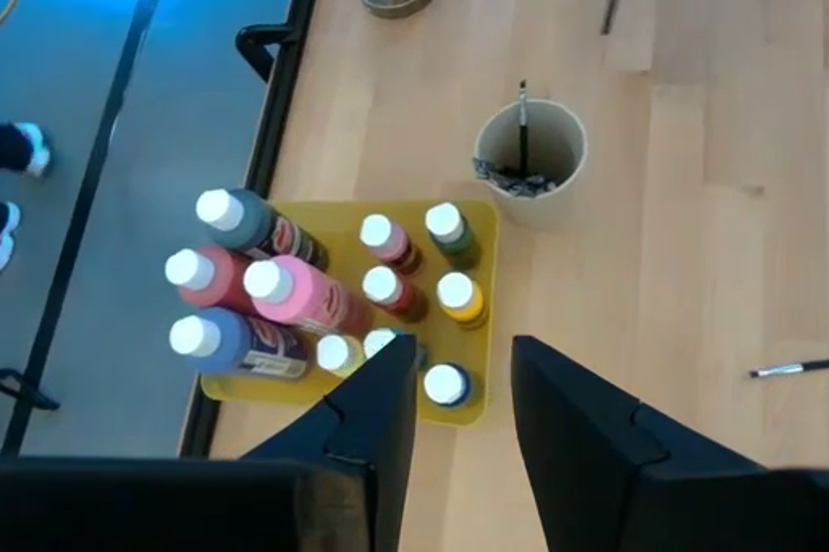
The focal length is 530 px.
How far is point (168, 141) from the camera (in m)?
1.751
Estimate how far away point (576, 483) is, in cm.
7.3
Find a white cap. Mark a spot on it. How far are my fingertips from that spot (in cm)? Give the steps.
Where the fingertips would meet: at (462, 358), depth ≈ 11.0 cm
White cap: at (188, 267), depth ≈ 37.9 cm
Ahead = object depth - fingertip depth = 37.9 - 11.0 = 26.9 cm
Right of the fingertips ≈ -17.4 cm
Down from the fingertips ≈ -1.9 cm
Straight-line distance = sqrt(ahead^2 + right^2 + down^2) = sqrt(26.9^2 + (-17.4)^2 + (-1.9)^2) = 32.1 cm
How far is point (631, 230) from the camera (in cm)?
46.8
